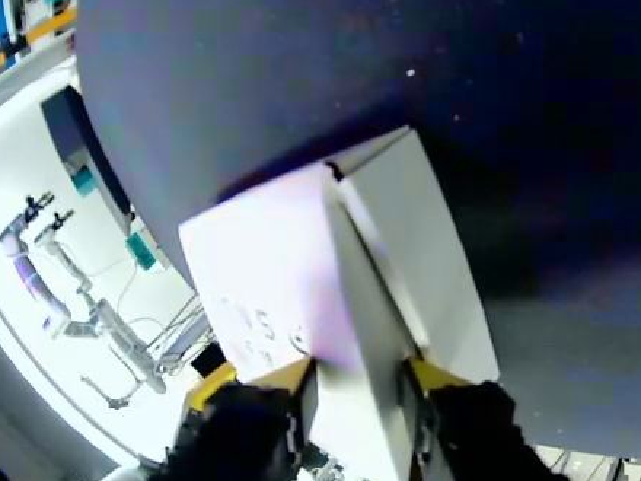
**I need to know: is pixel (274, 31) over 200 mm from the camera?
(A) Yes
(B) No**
B

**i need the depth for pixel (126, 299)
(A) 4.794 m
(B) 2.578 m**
B

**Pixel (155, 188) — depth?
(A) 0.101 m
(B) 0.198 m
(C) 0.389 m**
C

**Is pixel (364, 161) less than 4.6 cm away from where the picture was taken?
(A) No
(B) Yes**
A

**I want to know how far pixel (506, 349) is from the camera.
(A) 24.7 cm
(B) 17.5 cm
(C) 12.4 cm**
C

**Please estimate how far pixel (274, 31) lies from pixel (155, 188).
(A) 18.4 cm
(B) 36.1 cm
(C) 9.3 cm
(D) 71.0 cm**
B

